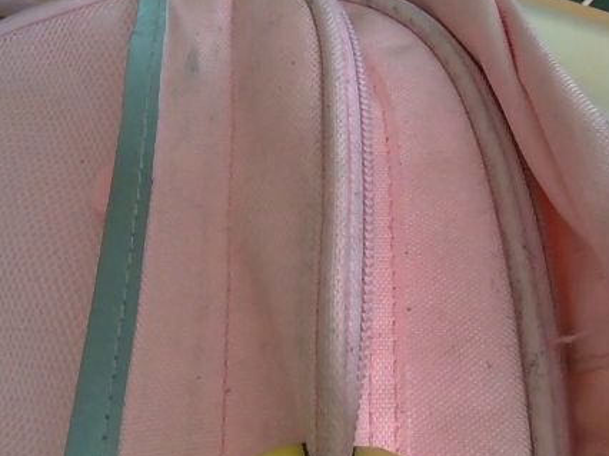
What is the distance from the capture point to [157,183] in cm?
14.2

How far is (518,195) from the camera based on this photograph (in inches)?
5.48

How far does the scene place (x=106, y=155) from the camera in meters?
0.151

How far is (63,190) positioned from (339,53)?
79 mm

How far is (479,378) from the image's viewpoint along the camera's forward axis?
122 mm

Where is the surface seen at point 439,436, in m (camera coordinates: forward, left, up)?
(0.115, -0.028, -0.044)

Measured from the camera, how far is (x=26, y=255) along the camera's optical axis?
14.3 centimetres

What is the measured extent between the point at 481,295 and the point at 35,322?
0.351ft

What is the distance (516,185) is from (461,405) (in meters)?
0.057

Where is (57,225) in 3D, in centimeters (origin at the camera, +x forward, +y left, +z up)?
(14.5, 6.3, 0.1)

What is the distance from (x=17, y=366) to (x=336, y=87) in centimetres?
9.8

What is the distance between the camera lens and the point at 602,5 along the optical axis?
0.455 m

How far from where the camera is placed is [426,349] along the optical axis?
0.123 metres

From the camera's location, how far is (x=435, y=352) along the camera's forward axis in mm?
123

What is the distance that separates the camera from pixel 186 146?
0.145 metres

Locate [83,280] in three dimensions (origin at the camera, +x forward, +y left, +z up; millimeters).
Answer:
(139, 54, -13)
